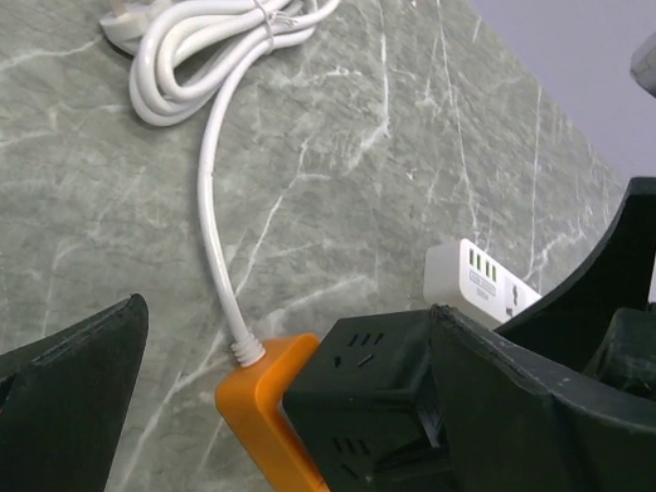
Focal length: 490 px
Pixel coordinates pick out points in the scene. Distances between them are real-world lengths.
Measure how far point (349, 476) and point (10, 170) are from each other.
Answer: Roughly 0.182 m.
Can you tell how far point (10, 170) is from the camera?
Answer: The camera is 0.190 m from point (10, 170).
Tell me the distance from the viewpoint to point (168, 396).
Answer: It's roughly 0.211 m from the lens.
Distance of point (369, 476) from the lens?
Answer: That's 0.188 m.
What's the camera-distance offset of point (540, 190) beyond point (392, 288)?
Answer: About 0.240 m.
